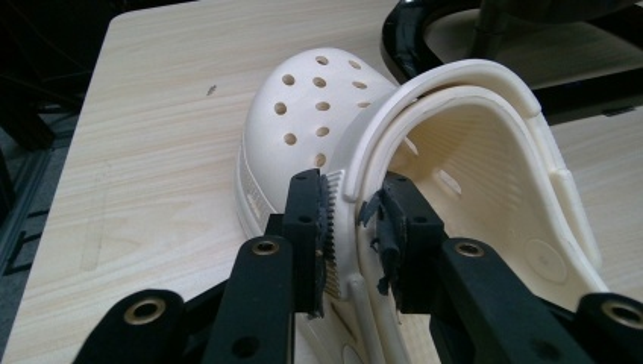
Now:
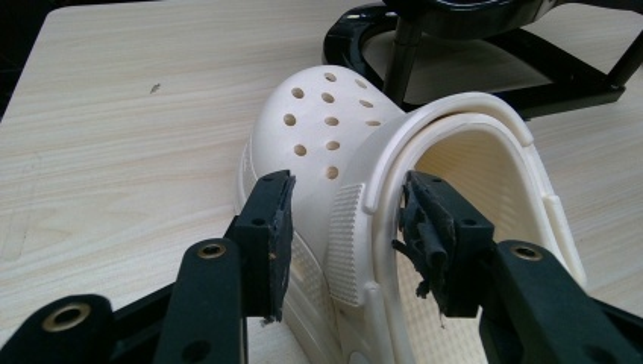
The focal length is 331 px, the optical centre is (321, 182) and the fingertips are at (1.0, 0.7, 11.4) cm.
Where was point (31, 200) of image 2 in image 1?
[103, 210]
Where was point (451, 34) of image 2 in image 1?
[535, 12]
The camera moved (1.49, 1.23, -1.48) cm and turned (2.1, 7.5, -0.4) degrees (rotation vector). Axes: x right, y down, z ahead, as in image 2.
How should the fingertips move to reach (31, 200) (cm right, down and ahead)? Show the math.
Match in image 1: (103, 210)
Lens distortion: small
With the camera's turn undone = (103, 210) rotated by (-2.1, -7.5, 0.4) degrees = (33, 224)
Disparity in y = 224 - 200 = 24 px
Pixels from centre = 224 - 182 = 42 px
Depth = (focal length * move down - pixels from centre * move ahead) / disparity = (331 * 1.23 - 42 * (-1.48)) / 24 = (407.13 - (-62.16)) / 24 = 469.29 / 24 = 19.6 cm
Right of the camera ≈ -17.5 cm
Down from the camera ≈ 1.1 cm
Offset = (right, down, depth) - fingertips = (-17.5, 1.1, 19.6) - (1.0, 0.7, 11.4) = (-18.5, 0.4, 8.2) cm
Would the fingertips close on that exact spot? no
